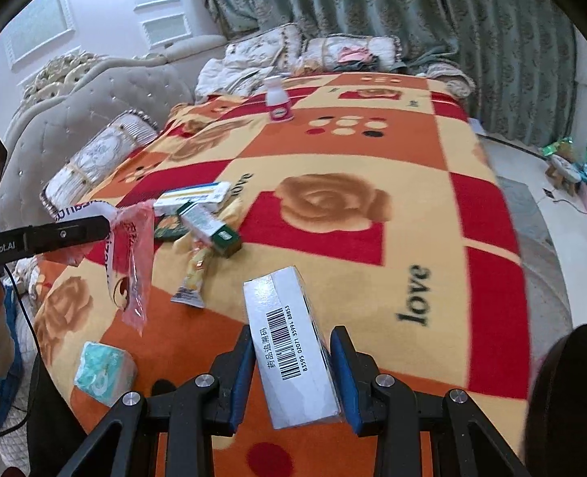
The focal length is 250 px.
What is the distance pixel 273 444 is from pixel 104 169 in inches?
43.58

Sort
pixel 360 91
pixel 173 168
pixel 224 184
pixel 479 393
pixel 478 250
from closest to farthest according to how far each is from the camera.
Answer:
pixel 479 393 < pixel 478 250 < pixel 224 184 < pixel 173 168 < pixel 360 91

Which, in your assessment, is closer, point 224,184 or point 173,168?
point 224,184

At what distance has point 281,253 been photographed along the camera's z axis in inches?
9.35

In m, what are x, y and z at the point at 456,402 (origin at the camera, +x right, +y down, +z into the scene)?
(0.051, 0.048, 0.052)

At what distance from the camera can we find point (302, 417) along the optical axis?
0.07 metres

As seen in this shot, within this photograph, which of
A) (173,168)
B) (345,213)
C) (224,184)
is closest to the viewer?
(345,213)

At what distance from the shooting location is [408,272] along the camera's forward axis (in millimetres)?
194

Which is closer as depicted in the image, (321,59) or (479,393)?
(479,393)

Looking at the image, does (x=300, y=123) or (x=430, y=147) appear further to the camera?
(x=300, y=123)

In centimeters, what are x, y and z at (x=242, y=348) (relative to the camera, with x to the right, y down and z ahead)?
(-2.0, 4.3, 8.9)

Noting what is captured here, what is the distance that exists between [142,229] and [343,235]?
6.89 inches

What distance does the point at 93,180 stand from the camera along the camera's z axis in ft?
2.48

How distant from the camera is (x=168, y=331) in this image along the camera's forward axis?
0.20m

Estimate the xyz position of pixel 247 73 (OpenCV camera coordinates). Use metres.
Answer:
(-0.305, -1.147, 1.426)

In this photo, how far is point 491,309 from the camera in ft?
0.50

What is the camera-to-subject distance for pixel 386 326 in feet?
0.55

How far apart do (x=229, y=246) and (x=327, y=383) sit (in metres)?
0.18

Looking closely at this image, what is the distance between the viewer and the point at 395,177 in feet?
0.94

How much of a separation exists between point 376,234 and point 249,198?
6.58 inches

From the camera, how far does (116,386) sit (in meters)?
0.14

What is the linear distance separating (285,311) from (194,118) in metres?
0.98

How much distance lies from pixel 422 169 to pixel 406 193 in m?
0.06
